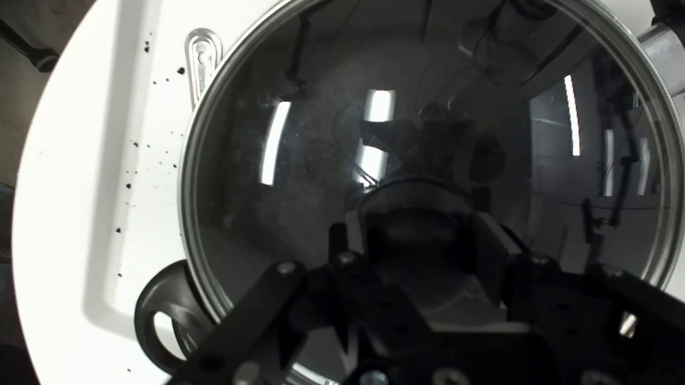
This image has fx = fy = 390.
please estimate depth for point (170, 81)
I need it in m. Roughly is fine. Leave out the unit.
0.34

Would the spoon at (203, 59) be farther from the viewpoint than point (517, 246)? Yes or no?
yes

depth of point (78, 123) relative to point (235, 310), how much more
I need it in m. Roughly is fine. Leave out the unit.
0.27

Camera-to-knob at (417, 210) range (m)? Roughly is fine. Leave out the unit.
0.16

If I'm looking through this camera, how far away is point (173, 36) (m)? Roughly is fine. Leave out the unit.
0.33

